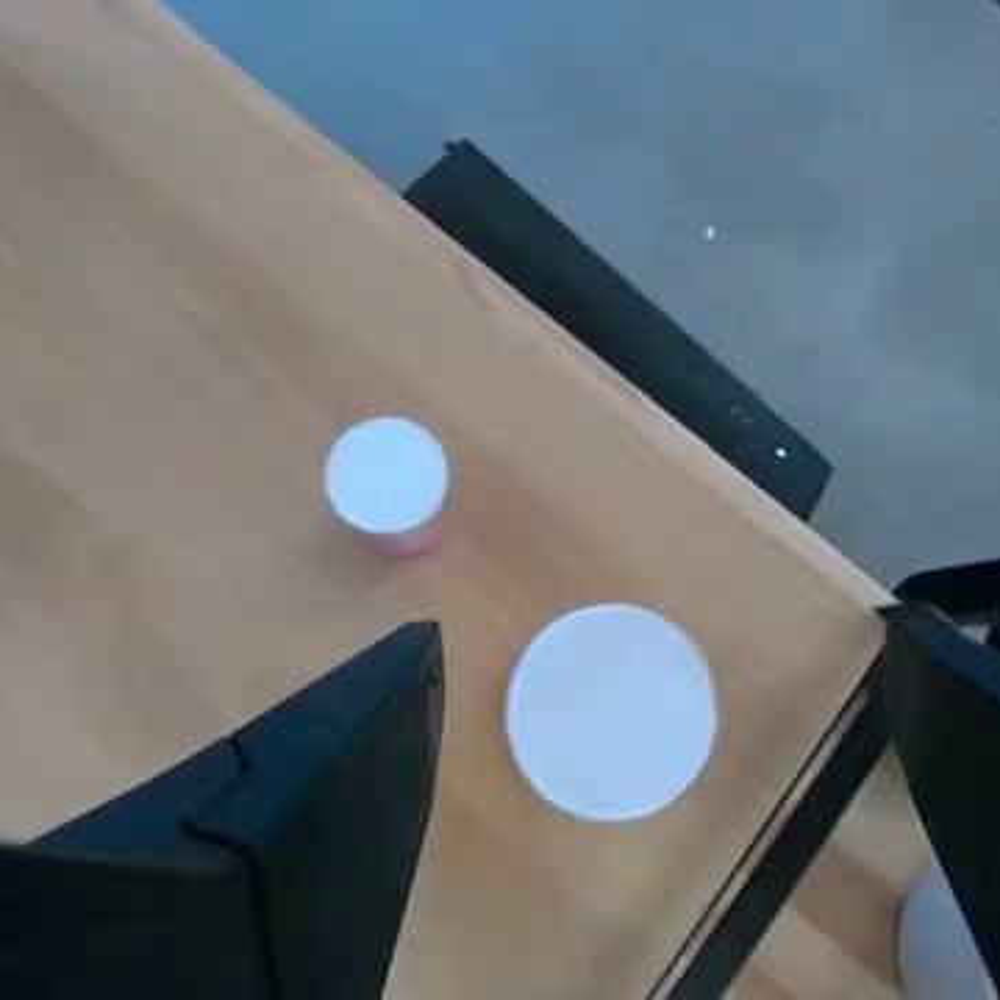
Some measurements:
**From the gripper's perspective, how far above or below its aim is the white lid at [609, 693]? Measure in centimeters. Just the number. Positive means down.**
5.0

**Robot self-check: advance 10 centimetres in gripper direction; still short of the white lid at [609, 693]? Reply YES or NO.**
NO

**What lateral offset separates the white lid at [609, 693] from the gripper's fingertips? Measure in centimeters. Just the number. Use signs: + is left.**
0.7

